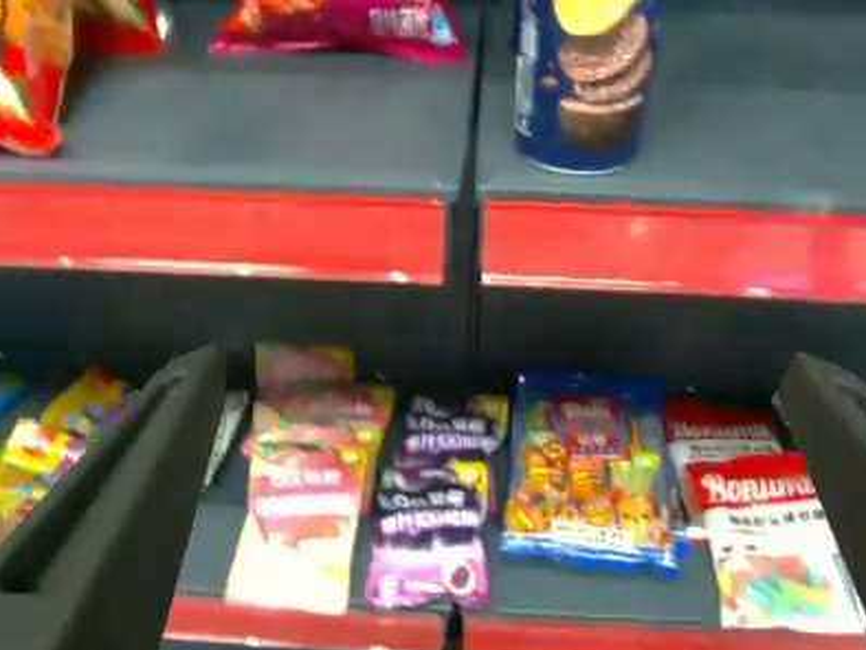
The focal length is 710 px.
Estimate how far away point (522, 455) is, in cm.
71.2
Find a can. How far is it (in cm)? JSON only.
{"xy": [590, 40], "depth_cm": 31.0}
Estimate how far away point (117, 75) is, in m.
0.440
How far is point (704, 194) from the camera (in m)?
0.329
